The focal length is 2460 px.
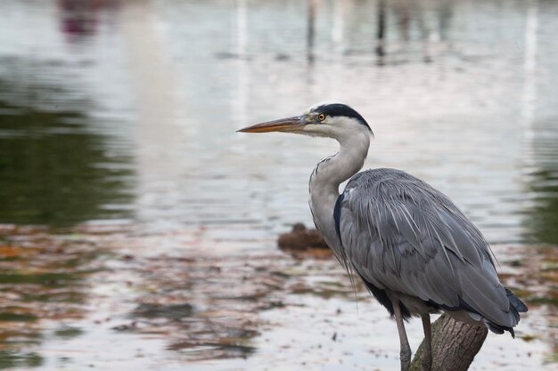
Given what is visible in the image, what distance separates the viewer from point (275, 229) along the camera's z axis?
2409 cm

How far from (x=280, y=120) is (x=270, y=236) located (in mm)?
8887

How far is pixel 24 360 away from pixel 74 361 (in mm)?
316

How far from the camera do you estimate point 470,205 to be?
26.9 m

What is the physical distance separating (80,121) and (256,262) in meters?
17.9

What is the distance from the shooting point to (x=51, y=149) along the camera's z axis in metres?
33.2

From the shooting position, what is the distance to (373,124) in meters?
40.8

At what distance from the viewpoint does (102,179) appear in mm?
28937

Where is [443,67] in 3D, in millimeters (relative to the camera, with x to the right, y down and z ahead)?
(4150, -2992, 62094)

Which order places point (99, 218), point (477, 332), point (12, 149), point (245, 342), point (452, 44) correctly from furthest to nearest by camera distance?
point (452, 44) > point (12, 149) > point (99, 218) > point (245, 342) > point (477, 332)

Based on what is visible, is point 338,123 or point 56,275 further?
point 56,275

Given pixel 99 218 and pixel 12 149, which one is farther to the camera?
pixel 12 149

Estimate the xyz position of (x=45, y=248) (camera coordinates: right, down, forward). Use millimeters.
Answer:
(-2061, 559, 21750)

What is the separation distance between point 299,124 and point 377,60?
4951 centimetres

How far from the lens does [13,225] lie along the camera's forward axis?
2367 cm

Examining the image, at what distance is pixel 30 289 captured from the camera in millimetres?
19000

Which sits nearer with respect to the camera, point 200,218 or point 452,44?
point 200,218

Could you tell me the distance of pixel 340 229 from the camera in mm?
14055

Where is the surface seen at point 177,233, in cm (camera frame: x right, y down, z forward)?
(-97, 46, 2347)

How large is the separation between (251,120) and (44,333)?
23.9m

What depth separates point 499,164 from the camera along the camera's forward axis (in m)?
33.4

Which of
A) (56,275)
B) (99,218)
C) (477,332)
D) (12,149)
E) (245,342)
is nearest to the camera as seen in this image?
(477,332)

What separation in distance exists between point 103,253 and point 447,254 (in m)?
8.79
